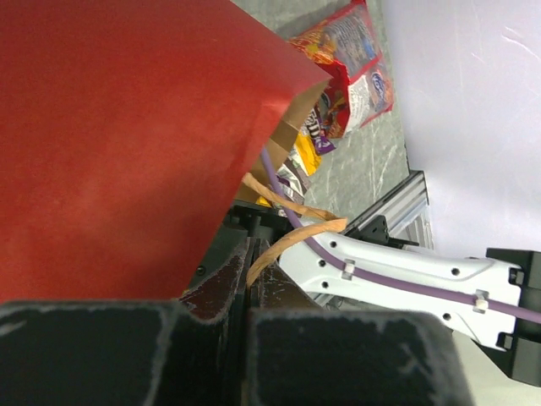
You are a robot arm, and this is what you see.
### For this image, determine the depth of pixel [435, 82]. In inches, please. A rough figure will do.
I'd say 27 inches.

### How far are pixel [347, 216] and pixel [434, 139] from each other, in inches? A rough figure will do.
Close to 12 inches.

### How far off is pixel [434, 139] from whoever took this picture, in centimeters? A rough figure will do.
Maybe 74 centimeters.

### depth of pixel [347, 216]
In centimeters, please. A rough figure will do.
I'd estimate 64 centimeters.

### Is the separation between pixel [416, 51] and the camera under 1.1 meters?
Yes

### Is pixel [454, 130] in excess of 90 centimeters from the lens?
No

